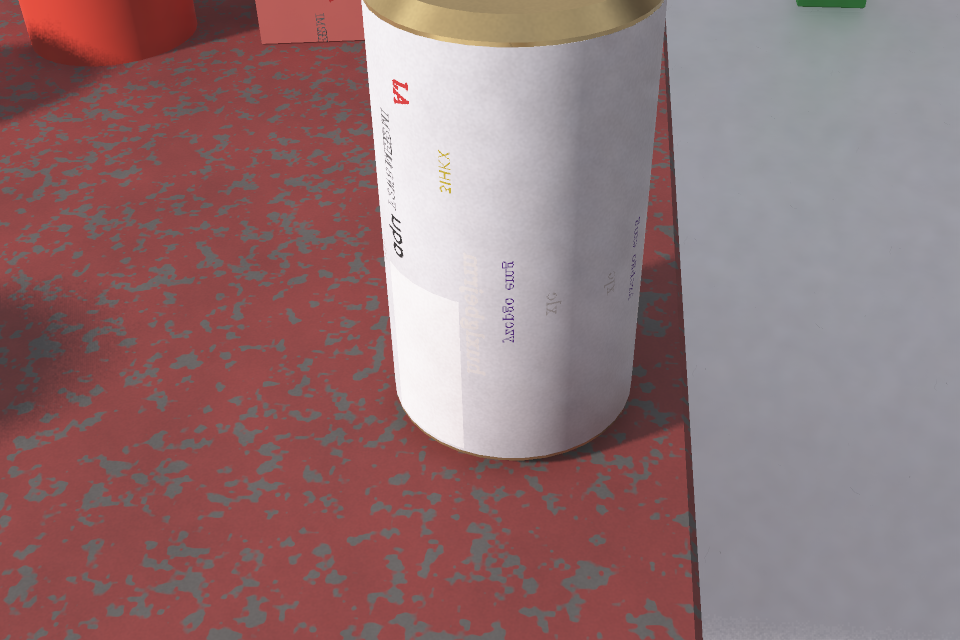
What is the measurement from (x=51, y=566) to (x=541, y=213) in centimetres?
14.5

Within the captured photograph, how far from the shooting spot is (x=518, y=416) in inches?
10.40

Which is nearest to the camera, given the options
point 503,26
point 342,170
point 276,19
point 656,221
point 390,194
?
point 503,26

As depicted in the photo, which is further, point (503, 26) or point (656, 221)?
point (656, 221)

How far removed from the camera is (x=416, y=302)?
0.835 ft

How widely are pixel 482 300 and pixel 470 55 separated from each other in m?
0.060

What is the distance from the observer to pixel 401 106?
223mm

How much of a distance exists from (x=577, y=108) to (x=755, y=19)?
7.694ft

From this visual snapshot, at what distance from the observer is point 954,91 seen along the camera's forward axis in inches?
82.58

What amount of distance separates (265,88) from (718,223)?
1.378m

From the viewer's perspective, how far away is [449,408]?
0.269m

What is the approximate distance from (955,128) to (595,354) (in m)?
1.956

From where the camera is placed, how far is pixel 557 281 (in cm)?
24.0

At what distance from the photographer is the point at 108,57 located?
47.3 centimetres

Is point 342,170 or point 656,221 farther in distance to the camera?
point 342,170

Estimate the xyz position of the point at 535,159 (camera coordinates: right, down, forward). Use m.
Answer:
(0.011, -0.033, 0.219)

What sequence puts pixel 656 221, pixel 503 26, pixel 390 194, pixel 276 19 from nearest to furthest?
pixel 503 26
pixel 390 194
pixel 656 221
pixel 276 19

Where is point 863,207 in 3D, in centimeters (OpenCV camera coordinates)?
(64.0, -18.8, 177.3)

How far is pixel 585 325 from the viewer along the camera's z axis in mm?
252

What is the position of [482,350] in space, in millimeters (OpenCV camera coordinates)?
(1, 7, 252)

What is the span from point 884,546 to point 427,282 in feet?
3.641

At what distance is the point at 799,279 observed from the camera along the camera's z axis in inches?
63.71

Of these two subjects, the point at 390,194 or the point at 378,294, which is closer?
the point at 390,194
